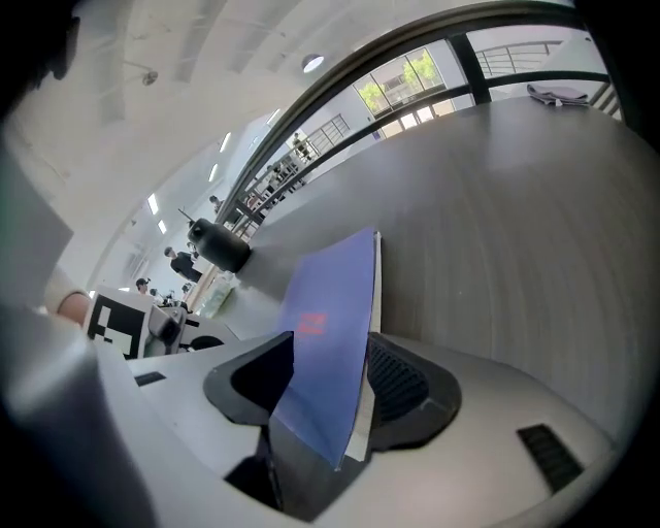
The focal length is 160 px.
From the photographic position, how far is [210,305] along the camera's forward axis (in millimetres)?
427

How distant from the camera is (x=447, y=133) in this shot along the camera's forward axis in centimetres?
20.7

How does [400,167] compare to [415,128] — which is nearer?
[400,167]

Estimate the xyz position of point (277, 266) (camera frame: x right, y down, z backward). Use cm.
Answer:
(-11.1, 1.6, -31.9)

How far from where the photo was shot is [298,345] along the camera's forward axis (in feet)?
0.480

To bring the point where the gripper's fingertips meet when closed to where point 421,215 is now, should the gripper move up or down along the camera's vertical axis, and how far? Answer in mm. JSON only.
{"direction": "up", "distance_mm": 100}

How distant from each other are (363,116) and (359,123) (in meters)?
0.322

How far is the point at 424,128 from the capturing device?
276 mm

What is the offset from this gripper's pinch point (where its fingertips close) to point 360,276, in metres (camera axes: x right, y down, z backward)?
(0.035, -0.036, -0.040)

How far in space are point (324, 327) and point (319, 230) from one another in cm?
19.1

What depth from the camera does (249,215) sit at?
1109 mm

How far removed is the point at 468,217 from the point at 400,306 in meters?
0.104

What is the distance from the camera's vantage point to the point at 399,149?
0.283 m

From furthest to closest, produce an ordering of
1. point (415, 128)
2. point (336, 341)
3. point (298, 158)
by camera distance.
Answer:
point (298, 158), point (415, 128), point (336, 341)

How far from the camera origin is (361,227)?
0.684ft

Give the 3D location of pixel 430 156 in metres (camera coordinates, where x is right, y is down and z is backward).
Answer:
(0.160, -0.165, -0.199)

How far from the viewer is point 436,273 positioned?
0.110 m

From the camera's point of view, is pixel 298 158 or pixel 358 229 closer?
pixel 358 229

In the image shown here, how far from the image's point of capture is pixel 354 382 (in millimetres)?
91

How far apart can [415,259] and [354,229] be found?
106mm

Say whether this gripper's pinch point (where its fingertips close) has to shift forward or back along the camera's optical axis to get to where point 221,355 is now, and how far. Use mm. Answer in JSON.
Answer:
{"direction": "back", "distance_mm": 56}

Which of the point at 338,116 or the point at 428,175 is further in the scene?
the point at 338,116

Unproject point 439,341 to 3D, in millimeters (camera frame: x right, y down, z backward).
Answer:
(72, 55, -83)

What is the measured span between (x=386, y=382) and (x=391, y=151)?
40.5cm

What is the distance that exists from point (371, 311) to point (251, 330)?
0.766 feet

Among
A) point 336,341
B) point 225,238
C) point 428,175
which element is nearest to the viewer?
point 336,341

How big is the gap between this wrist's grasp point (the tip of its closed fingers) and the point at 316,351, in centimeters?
3.8
